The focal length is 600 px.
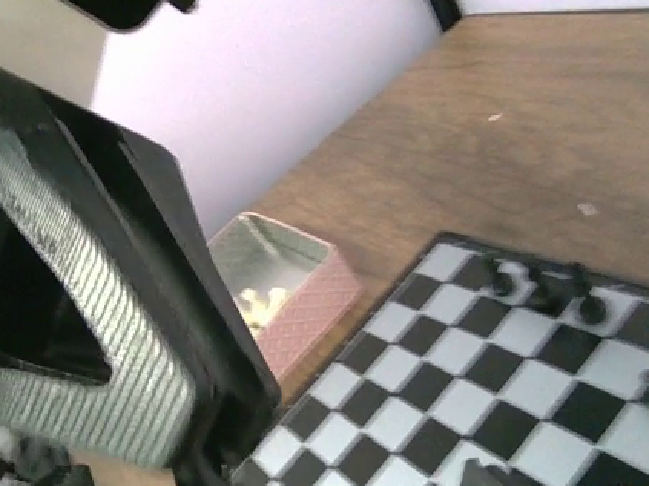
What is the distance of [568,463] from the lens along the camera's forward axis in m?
0.316

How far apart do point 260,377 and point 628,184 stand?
17.39 inches

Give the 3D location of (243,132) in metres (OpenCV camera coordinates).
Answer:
(-0.108, -0.144, 0.793)

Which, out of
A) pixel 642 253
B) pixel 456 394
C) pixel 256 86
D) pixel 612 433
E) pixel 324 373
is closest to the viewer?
pixel 612 433

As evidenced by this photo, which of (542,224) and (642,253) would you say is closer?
(642,253)

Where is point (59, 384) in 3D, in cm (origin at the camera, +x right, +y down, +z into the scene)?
(-4.1, 2.2, 8.9)

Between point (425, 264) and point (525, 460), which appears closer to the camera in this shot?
point (525, 460)

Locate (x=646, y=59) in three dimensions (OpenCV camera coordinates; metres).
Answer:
(0.282, -0.161, 0.564)

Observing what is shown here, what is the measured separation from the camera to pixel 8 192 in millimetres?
94

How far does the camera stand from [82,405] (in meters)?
0.087

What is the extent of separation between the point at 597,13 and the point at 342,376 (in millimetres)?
488

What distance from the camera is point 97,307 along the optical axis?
88mm

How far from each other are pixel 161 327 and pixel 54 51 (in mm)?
93

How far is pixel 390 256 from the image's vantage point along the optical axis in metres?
0.540

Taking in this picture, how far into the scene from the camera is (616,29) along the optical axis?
24.44 inches

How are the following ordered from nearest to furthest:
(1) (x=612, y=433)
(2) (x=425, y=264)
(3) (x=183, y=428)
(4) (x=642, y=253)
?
(3) (x=183, y=428), (1) (x=612, y=433), (4) (x=642, y=253), (2) (x=425, y=264)

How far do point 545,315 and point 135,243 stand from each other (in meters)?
0.348

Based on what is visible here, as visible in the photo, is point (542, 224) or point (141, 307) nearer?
point (141, 307)

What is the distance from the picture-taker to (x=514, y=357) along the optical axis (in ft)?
1.247

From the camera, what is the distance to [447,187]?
1.879 feet

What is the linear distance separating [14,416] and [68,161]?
0.141 ft

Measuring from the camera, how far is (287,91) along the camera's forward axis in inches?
31.79

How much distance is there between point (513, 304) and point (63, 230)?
0.365 m
